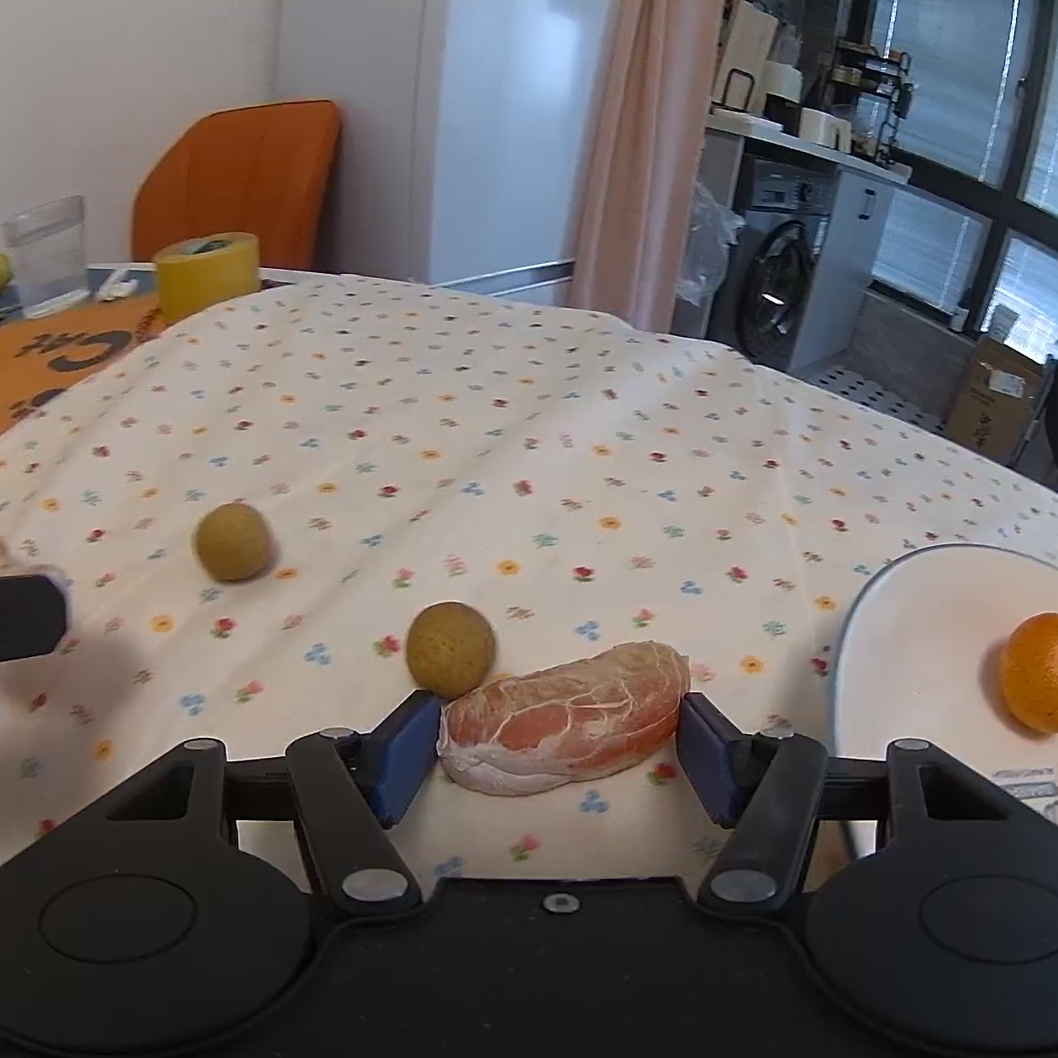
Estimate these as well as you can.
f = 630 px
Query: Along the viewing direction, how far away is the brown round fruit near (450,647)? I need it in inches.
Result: Its depth is about 6.4 inches.
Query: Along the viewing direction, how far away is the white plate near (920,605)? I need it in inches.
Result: Its depth is about 7.1 inches.
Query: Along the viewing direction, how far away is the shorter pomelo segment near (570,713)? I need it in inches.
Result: Its depth is about 5.2 inches.
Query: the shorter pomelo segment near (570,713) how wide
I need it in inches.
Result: Around 1.1 inches across.
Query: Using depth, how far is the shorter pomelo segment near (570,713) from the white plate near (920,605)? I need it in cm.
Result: The distance is about 12.7 centimeters.
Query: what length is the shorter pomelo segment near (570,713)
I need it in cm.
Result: Looks like 5.8 centimeters.
